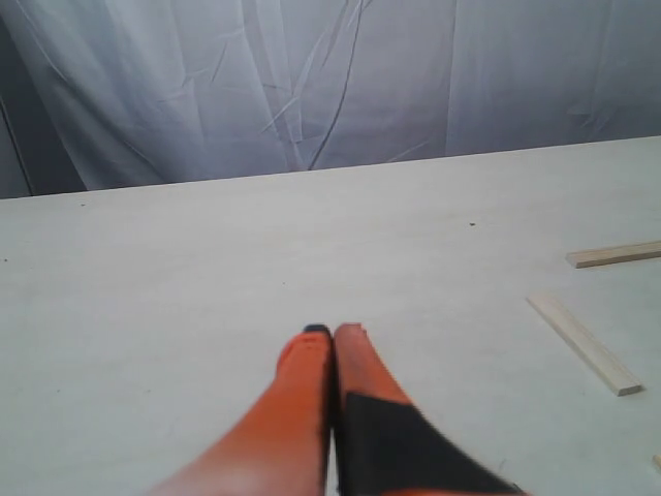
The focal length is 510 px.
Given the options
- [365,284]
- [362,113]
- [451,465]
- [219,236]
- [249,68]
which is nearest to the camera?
[451,465]

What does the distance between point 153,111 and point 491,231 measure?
1.811ft

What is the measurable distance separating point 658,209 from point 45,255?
2.191ft

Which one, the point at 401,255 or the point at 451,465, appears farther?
the point at 401,255

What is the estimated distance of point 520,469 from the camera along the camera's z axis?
301 mm

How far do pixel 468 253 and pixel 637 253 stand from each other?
0.155 m

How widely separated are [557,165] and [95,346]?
60.5cm

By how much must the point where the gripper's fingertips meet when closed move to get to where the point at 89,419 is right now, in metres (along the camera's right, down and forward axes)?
(-0.161, 0.097, 0.223)

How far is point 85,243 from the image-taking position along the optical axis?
1.793 feet

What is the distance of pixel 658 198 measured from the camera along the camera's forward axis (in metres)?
0.605

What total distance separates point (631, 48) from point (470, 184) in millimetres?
406

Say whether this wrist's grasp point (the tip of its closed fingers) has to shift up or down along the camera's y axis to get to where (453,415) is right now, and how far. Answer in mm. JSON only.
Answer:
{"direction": "down", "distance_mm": 93}

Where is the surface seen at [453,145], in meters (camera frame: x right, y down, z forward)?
(0.214, -0.136, 0.869)

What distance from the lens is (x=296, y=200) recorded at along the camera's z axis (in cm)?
62.4

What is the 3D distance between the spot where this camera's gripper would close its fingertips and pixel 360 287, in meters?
0.344

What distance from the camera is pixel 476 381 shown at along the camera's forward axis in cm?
36.1

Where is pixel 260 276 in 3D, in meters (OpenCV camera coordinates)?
(-0.065, 0.049, 0.483)

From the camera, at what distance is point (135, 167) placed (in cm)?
90.7

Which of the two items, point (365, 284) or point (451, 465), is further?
point (365, 284)

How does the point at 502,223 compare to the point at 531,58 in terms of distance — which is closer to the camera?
the point at 502,223

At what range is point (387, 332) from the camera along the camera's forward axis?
40.8cm

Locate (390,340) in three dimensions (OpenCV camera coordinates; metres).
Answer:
(0.049, 0.091, 0.400)

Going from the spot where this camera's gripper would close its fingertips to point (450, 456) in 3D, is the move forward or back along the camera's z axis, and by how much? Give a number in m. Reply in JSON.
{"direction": "back", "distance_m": 0.051}

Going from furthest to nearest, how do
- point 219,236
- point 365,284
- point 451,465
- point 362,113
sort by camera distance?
point 362,113 → point 219,236 → point 365,284 → point 451,465

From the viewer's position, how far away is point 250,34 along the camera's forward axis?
73.9cm

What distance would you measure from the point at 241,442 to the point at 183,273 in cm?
43.9

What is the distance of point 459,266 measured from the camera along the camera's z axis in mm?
490
